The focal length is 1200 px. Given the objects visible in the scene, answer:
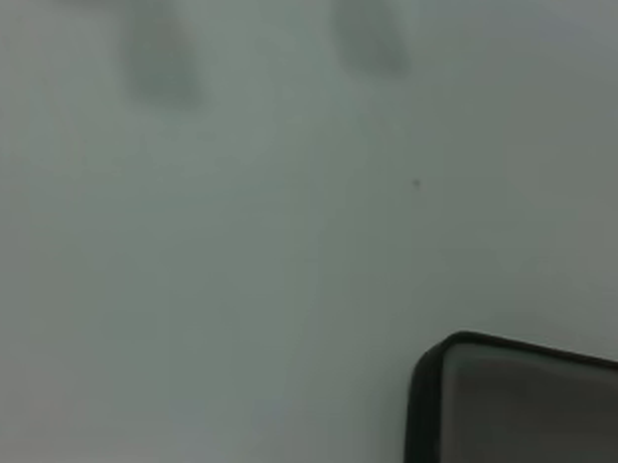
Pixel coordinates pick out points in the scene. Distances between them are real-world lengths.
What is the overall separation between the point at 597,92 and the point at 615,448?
0.327 feet

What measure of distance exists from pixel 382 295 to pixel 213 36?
0.236 ft

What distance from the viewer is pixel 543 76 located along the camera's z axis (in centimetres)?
30.8

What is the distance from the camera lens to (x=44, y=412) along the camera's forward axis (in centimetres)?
23.6

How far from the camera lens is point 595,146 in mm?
305

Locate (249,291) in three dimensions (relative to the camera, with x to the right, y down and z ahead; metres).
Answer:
(-0.013, 0.013, 0.260)

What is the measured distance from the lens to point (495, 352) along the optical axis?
0.836 feet

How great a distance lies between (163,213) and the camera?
0.259 m

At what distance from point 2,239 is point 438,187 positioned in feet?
0.333

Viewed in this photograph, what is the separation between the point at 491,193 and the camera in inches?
11.37

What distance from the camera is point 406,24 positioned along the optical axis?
300mm

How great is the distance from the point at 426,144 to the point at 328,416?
73 mm

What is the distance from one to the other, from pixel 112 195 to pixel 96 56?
3.3cm

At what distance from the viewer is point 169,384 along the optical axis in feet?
0.809

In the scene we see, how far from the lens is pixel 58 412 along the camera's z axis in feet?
0.778

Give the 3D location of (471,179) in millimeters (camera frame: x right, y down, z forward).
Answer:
(39, -12, 289)

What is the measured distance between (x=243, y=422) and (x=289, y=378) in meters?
0.014

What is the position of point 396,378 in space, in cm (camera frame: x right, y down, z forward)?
(1.9, 3.2, 26.3)
